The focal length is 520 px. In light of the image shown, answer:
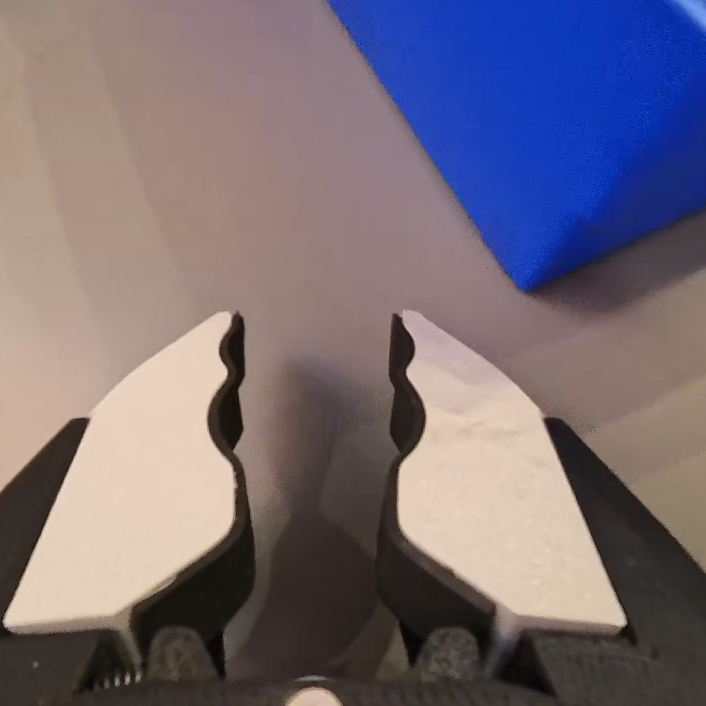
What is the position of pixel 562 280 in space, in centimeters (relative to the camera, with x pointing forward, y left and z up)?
(17.1, -6.6, 2.3)

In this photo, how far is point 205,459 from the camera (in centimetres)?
8.1

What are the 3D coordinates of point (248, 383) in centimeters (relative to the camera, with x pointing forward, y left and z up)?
(16.1, 3.3, -1.0)

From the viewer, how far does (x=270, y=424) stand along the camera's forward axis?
15.7cm

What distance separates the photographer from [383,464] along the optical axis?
0.501 feet

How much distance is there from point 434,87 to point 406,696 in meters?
0.151

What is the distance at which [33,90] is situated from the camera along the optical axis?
0.198m

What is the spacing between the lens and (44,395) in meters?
0.160

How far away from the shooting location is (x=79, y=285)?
171 millimetres

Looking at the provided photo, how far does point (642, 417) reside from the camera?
0.515ft

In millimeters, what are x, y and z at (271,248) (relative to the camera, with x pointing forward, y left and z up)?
(175, 28, 35)

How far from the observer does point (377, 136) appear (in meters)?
0.189

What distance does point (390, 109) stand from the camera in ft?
0.631
